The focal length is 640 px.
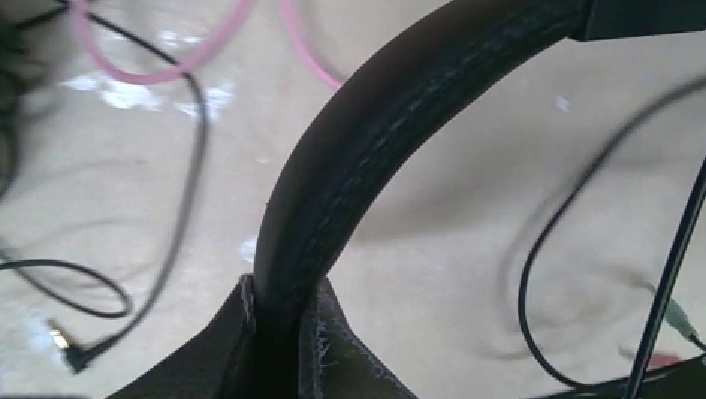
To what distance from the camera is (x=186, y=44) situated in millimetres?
269

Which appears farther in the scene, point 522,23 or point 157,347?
point 157,347

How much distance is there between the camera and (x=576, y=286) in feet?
1.03

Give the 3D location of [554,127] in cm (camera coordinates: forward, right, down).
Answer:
(29.3, 9.1, -3.3)

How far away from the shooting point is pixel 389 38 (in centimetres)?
27.6

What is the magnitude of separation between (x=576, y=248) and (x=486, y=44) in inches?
9.00

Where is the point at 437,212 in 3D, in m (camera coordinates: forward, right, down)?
(0.299, 0.039, 0.006)

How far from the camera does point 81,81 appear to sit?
0.883 feet

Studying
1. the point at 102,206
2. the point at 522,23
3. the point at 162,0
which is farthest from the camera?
the point at 102,206

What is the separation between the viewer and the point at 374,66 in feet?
0.37

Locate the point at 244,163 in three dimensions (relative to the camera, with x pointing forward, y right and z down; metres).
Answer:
(0.285, -0.049, -0.016)

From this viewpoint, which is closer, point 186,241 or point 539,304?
point 186,241

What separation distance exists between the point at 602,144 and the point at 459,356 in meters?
0.12

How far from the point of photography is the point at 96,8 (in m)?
0.26

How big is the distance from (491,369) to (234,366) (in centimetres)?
25.3

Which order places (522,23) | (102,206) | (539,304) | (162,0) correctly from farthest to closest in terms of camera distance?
1. (539,304)
2. (102,206)
3. (162,0)
4. (522,23)

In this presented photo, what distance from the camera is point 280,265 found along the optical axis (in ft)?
0.36

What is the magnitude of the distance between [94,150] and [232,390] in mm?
221

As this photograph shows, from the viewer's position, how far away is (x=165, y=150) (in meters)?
0.28

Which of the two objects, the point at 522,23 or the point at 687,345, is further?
the point at 687,345

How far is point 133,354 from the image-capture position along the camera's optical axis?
30.4 centimetres

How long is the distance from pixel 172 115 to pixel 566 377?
22.9 centimetres

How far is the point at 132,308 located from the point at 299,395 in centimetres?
23.6
